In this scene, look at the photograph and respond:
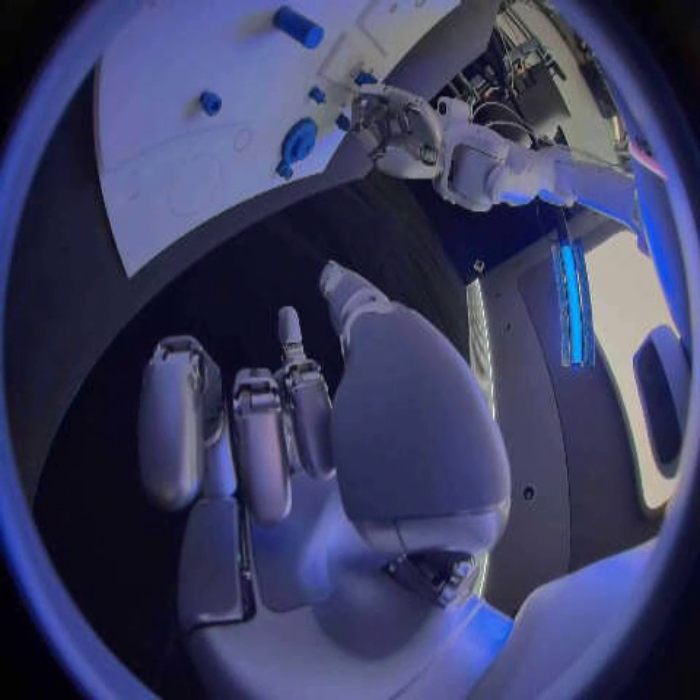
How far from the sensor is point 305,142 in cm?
21.0

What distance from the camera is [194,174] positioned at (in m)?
0.127

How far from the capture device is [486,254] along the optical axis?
2034mm

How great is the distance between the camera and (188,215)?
0.159 meters

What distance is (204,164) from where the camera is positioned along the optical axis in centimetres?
12.9

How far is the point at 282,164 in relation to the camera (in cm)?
23.2

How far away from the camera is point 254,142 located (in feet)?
0.532
